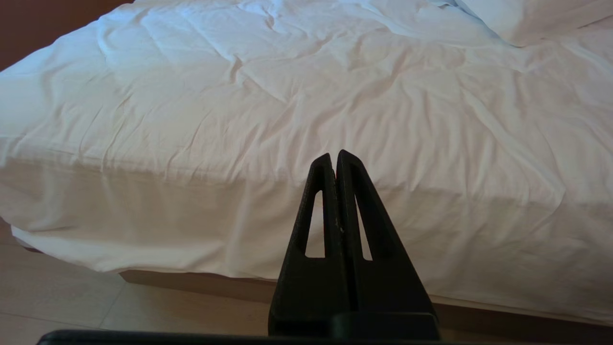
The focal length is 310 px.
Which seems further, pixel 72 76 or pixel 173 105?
pixel 72 76

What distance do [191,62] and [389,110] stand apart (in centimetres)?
41.2

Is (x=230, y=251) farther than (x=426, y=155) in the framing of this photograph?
Yes

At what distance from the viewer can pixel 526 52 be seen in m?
0.601

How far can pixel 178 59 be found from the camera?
0.641 meters

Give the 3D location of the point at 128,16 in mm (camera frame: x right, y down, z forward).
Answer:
(-489, -442, 847)

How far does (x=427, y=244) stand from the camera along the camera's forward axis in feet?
1.442

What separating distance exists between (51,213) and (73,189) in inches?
4.55

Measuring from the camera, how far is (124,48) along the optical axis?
2.247 feet

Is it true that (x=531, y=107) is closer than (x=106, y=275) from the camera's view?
Yes

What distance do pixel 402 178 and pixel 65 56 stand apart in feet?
2.406

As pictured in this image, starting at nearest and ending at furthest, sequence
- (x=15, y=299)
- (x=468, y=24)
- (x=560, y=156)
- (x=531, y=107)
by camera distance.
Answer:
(x=560, y=156), (x=531, y=107), (x=468, y=24), (x=15, y=299)

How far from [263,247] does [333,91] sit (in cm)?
28.2

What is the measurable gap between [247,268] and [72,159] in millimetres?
327

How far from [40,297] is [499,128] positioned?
119.3 centimetres

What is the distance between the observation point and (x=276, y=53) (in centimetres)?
64.9

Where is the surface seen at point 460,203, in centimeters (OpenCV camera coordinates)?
(20.0, 3.4, 40.1)

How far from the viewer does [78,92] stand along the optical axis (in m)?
0.549

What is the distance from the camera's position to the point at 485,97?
498 mm

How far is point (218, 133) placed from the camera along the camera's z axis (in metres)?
0.467

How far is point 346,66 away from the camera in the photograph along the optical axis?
23.20 inches

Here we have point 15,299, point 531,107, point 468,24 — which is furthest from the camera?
point 15,299

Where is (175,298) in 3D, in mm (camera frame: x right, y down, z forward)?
(-364, 336, 859)
